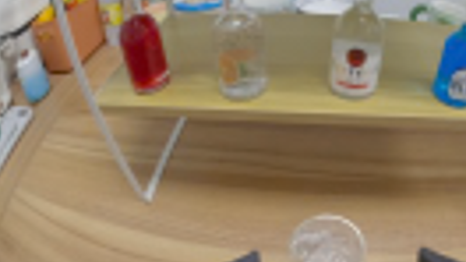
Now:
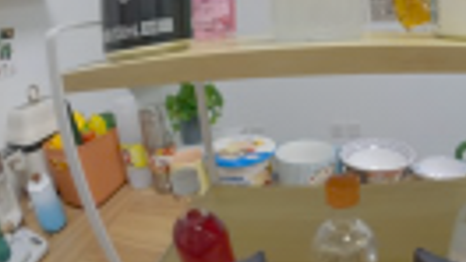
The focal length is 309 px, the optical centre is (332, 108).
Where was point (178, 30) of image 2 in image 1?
out of view
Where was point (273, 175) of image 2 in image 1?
hidden
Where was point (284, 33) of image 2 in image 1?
out of view
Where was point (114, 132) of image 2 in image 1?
out of view
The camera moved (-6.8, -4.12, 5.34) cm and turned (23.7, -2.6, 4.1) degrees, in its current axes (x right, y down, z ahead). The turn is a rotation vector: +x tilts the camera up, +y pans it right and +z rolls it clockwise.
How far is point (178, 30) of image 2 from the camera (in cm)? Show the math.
Match in image 1: out of view, so can't triangulate
Estimated depth ~ 13.8 cm
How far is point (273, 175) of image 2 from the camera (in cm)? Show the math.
Match in image 1: hidden, so can't triangulate
Estimated depth ~ 59.8 cm
